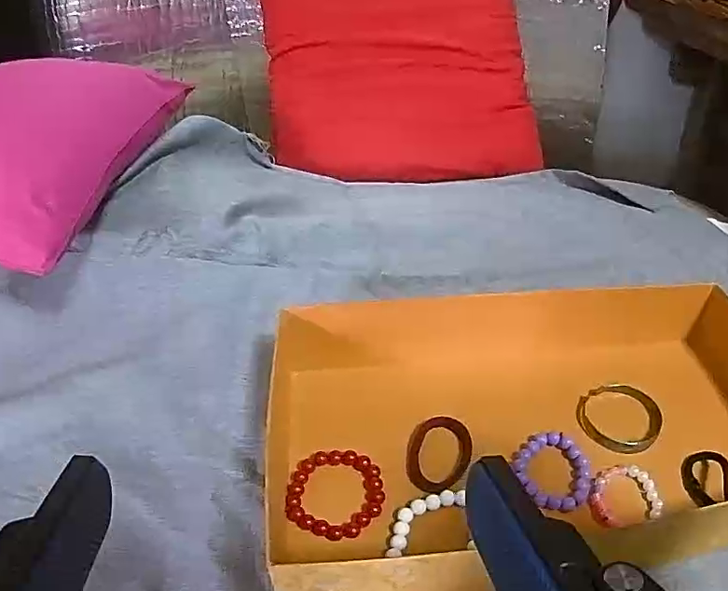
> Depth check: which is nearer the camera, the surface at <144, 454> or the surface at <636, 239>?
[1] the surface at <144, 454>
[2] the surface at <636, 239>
1
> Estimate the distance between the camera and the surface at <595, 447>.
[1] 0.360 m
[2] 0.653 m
1
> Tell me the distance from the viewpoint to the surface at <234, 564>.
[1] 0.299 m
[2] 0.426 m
1
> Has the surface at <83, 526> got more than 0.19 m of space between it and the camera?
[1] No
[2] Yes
1
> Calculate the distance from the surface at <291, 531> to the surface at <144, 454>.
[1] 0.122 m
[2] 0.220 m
1
